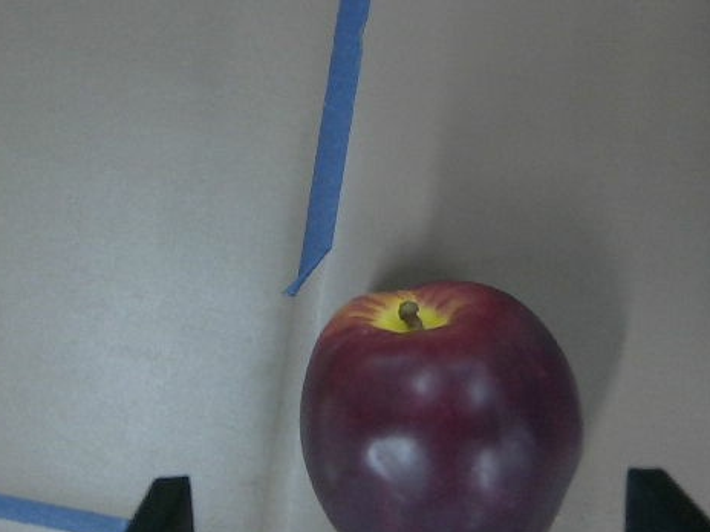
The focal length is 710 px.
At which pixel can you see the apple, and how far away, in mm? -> (439,431), 188 mm
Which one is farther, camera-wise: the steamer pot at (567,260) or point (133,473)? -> There isn't a steamer pot in this view.
